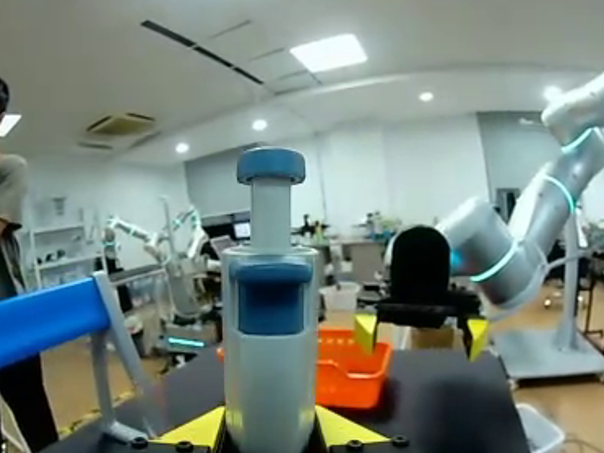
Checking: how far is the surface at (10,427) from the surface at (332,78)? Roughly 4.43 m.
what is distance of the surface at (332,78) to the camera Roughly 3.69 m.
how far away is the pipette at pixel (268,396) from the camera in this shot Roughly 0.08 m.
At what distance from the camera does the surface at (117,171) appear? Roughly 5.12 m.
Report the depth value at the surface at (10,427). Roughly 1.38 m.
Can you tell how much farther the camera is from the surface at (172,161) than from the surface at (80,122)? Roughly 2.93 m.
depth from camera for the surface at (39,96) Roughly 2.37 m.
